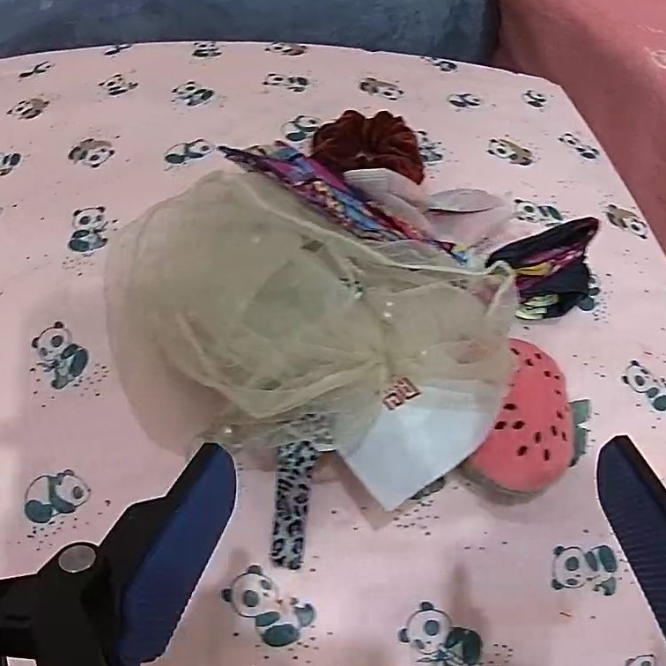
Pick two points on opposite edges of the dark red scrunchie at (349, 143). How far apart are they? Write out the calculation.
Real span ~ 6.7 cm
Edge pixels: (314, 135), (419, 149)
Span in the image = sqrt((419 - 314)**2 + (149 - 135)**2) = 106 px
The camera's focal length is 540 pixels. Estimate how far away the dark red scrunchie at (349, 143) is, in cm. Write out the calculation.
Distance = focal length * real span / span in the image = 540 * 6.7 / 106 = 34.1 cm
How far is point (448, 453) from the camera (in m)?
0.203
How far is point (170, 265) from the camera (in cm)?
20.4
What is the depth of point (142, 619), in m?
0.066
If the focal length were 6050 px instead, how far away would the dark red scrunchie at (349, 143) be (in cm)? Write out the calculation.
Distance = focal length * real span / span in the image = 6050 * 6.7 / 106 = 382.4 cm
